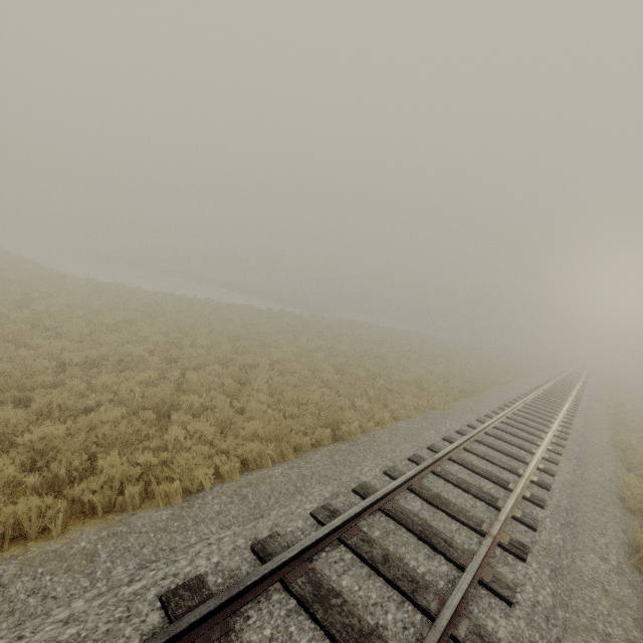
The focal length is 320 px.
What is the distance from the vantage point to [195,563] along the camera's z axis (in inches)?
142

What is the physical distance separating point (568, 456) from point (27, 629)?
1240 centimetres

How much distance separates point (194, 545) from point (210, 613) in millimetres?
1185

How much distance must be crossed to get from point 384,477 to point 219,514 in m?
3.17

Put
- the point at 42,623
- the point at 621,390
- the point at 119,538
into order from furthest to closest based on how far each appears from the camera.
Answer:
1. the point at 621,390
2. the point at 119,538
3. the point at 42,623

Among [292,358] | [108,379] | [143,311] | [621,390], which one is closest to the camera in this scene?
[108,379]

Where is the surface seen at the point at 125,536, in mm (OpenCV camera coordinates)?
(-2388, 2608, 3908)

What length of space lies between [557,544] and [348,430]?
444cm

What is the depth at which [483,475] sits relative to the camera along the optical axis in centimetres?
718

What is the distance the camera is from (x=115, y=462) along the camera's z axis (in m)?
5.29

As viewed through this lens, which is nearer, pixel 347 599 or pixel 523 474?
pixel 347 599

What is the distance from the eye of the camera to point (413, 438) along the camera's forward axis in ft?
29.1

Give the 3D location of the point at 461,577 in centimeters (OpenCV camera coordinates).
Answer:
(173, 316, 397)

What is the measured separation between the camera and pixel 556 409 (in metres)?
16.0

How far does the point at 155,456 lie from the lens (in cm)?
636

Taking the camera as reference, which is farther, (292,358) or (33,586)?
(292,358)

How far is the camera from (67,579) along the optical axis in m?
3.27

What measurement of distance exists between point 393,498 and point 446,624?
233 cm

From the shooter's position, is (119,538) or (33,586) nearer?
(33,586)

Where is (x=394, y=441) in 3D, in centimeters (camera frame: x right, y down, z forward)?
(190, 313, 838)

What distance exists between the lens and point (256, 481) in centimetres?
550
